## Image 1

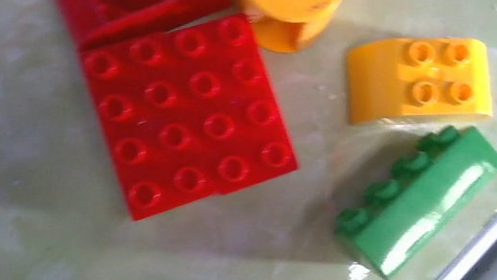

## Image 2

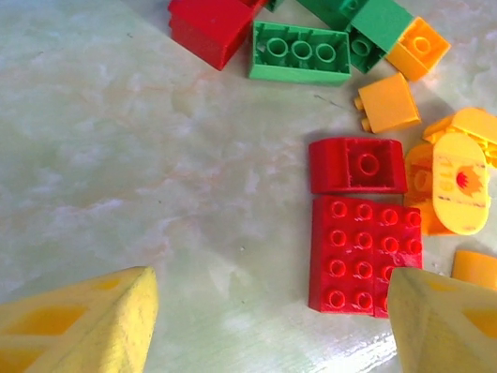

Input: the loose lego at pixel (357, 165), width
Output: I'd say 3.3 cm.
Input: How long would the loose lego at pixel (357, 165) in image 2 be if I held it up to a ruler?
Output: Around 5.9 cm long.
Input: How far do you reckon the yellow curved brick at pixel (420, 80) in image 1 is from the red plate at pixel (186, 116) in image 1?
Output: 9.1 cm
